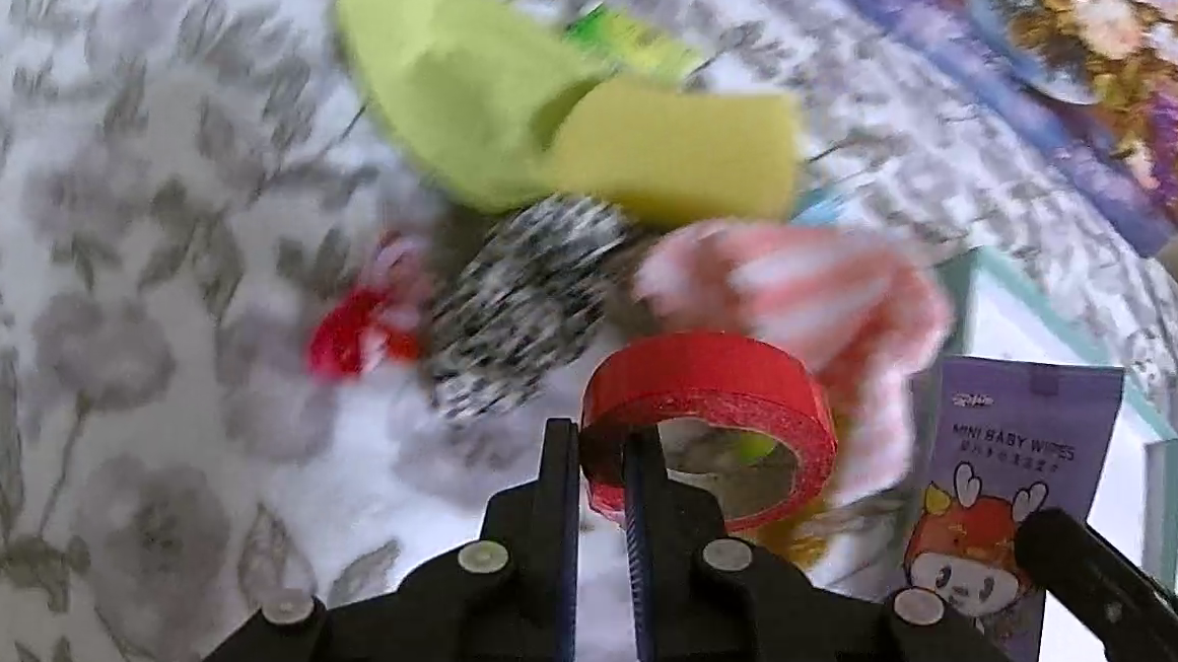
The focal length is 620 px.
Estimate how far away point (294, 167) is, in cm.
24.4
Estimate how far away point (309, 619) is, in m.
0.065
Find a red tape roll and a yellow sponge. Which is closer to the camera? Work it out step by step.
Red tape roll: at (721, 378), depth ≈ 11.2 cm
Yellow sponge: at (676, 159), depth ≈ 23.6 cm
Compare the depths: 11.2 < 23.6
Closer to the camera: red tape roll
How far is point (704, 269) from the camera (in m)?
0.193
